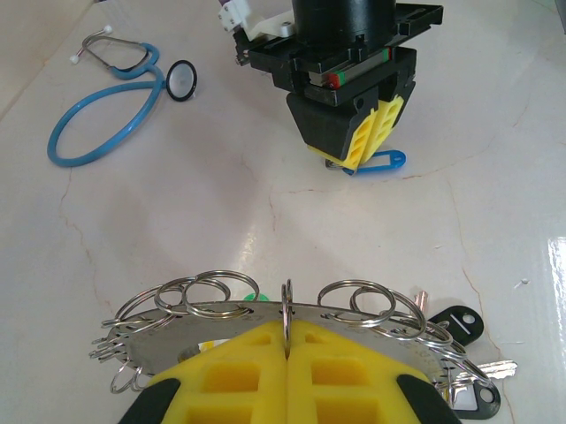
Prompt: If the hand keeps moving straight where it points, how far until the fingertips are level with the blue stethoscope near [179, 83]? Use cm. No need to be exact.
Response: ~36 centimetres

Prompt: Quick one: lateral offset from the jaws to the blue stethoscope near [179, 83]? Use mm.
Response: 125 millimetres to the left

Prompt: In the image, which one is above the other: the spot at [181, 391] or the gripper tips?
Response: the gripper tips

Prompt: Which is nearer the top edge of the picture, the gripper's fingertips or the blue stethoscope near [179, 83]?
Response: the blue stethoscope near [179, 83]

